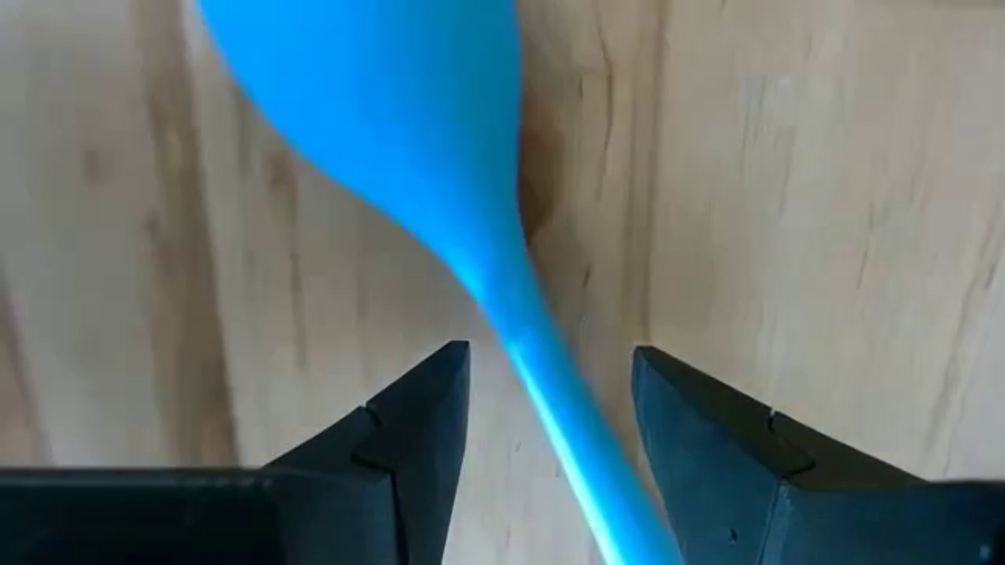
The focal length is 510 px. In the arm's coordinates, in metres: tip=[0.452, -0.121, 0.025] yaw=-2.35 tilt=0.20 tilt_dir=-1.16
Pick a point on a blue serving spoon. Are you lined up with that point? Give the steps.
Blue serving spoon: at (379, 79)
Where the gripper would land: (552, 375)
Gap right in the picture ≈ -0.031 m
Gap up in the picture ≈ 0.057 m
Picture right, in the arm's axes = (cos(yaw), sin(yaw)) = (cos(-2.35), sin(-2.35)) = (-0.703, -0.711)
Picture up, in the arm's axes = (-sin(yaw), cos(yaw)) = (0.711, -0.703)
Move = gap right * picture right + gap up * picture up = -0.031 * (-0.703, -0.711) + 0.057 * (0.711, -0.703) = (0.062, -0.018) m
Target = tip + move = (0.452, -0.121) + (0.062, -0.018) = (0.514, -0.139) m
Distance to move = sqrt(0.062^2 + (-0.018)^2) = 0.065 m
Lined up (within 0.02 m)? 0.065 >= 0.02, so no
